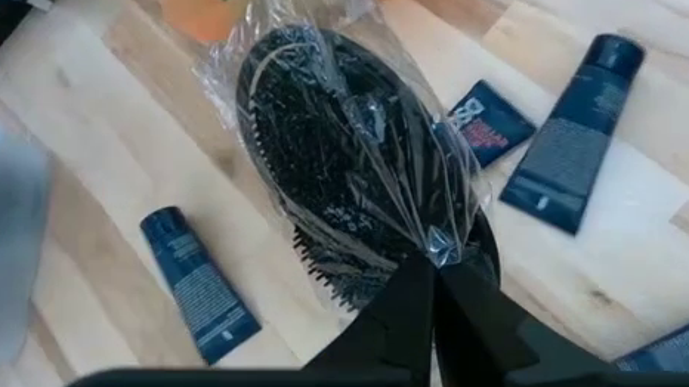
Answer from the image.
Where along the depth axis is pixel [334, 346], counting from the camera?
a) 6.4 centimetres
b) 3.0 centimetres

a)

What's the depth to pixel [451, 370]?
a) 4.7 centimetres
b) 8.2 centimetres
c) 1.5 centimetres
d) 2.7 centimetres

b)

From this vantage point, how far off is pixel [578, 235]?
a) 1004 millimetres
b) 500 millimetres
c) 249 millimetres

c)

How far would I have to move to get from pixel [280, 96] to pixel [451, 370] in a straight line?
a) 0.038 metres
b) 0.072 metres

b)

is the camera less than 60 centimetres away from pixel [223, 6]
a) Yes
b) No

a)

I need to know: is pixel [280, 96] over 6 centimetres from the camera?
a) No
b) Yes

b)

